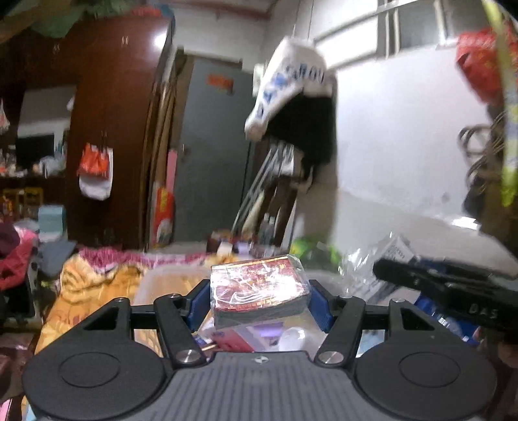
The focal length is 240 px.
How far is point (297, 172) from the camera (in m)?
1.27
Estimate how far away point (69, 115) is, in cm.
175.0
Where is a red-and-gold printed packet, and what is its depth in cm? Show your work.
Location: (259, 286)
Opposite edges: (210, 298), (308, 282)
Size in the image = sqrt((308 - 210)**2 + (298 - 282)**2) = 99 px
Real size ~ 5.5 cm
Distance from the camera = focal length * real size / size in the image = 240 * 5.5 / 99 = 13.3 cm
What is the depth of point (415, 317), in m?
0.08
